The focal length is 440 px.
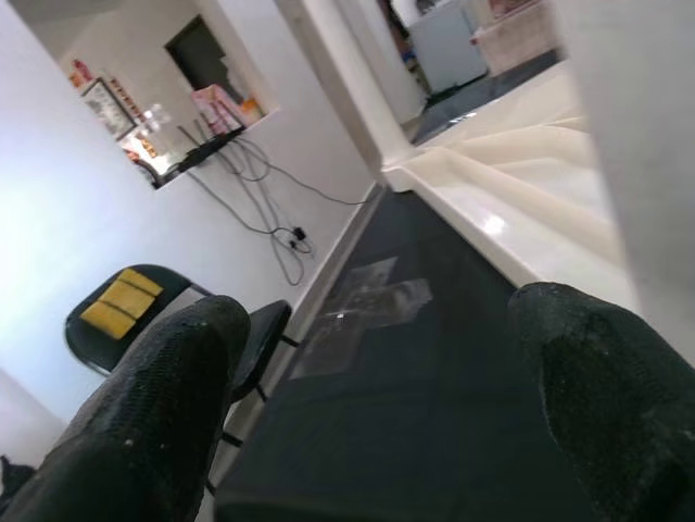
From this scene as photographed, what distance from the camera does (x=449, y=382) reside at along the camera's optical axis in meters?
0.288

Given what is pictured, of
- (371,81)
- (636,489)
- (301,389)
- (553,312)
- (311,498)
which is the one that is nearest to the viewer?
(636,489)

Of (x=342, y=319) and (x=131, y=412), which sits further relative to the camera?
(x=342, y=319)

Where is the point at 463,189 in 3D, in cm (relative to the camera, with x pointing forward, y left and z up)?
(48.0, -12.2, 7.7)

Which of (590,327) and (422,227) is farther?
(422,227)

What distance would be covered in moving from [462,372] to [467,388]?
17mm

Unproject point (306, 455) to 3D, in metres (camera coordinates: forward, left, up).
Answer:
(0.297, 0.028, -0.129)

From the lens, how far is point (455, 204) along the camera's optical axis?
17.82 inches

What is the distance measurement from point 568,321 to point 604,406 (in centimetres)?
1.6

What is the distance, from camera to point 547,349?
0.082 meters

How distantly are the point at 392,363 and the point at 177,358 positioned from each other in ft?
0.910

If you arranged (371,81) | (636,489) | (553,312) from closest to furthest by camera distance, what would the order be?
(636,489), (553,312), (371,81)

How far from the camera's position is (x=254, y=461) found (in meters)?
0.318

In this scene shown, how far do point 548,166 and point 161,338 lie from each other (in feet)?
1.380

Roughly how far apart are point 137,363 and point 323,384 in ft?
0.971

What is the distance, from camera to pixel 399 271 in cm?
46.0

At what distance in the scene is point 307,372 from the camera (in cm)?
38.4

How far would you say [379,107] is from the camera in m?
0.534

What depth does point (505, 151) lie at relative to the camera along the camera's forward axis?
1.566ft

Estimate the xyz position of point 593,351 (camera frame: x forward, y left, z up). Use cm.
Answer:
(7.1, -3.9, -1.5)

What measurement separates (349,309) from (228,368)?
1.192ft

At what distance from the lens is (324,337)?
0.421 m

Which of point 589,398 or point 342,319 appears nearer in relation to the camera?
point 589,398
